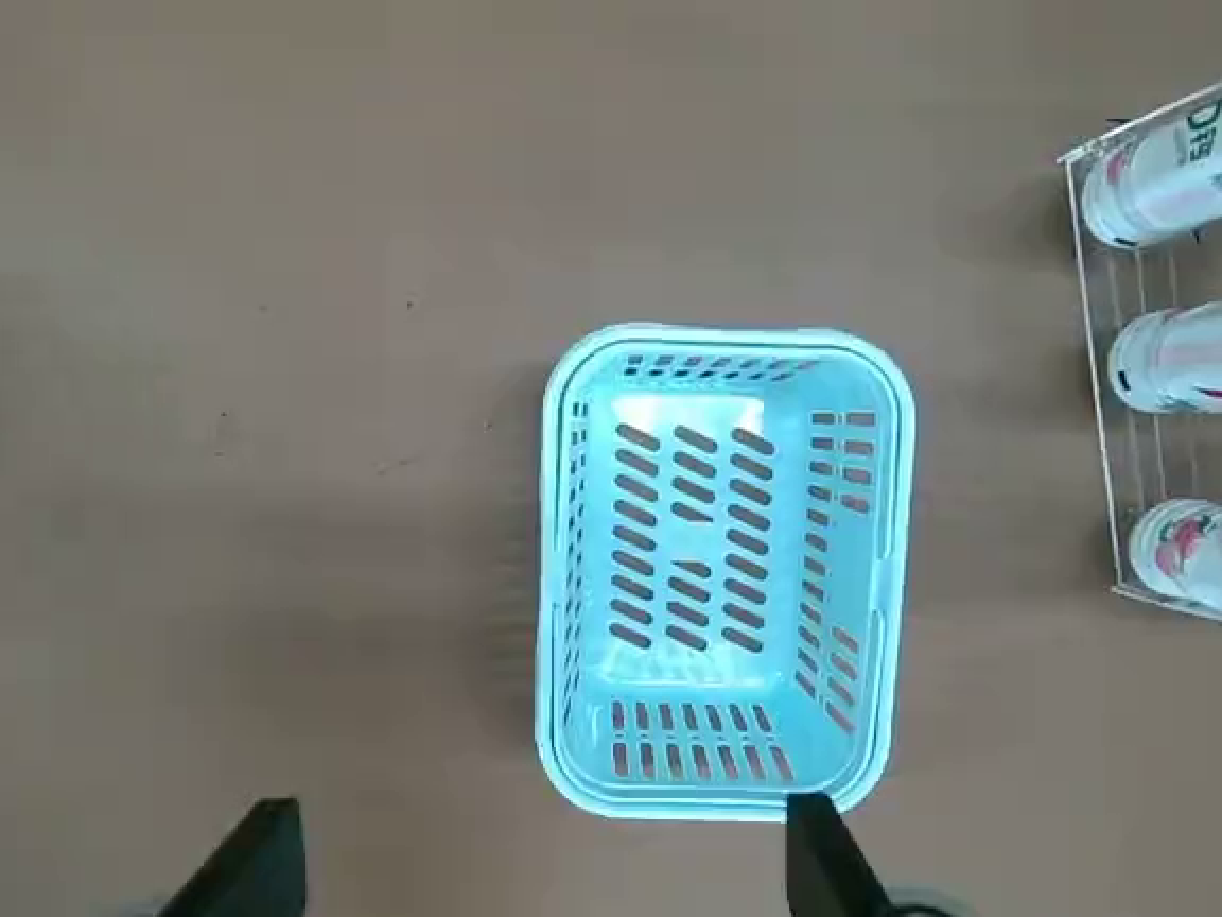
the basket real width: 7.9 inches
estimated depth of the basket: 23.5 inches
